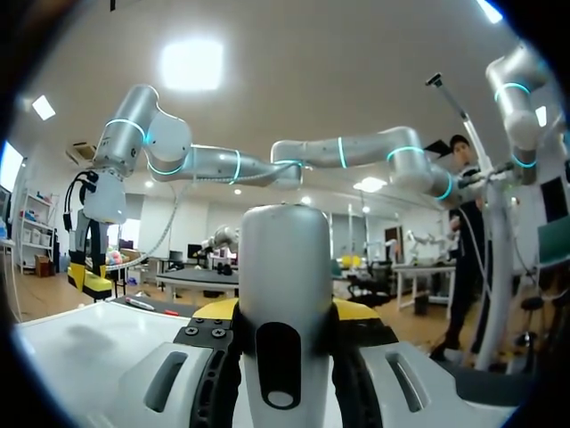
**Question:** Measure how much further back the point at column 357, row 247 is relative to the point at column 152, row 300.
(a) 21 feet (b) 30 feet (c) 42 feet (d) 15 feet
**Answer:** (d) 15 feet

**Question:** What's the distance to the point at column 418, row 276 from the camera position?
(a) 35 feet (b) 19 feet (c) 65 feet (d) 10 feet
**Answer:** (d) 10 feet

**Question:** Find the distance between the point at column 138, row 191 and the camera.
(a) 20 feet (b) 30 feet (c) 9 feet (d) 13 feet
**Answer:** (d) 13 feet

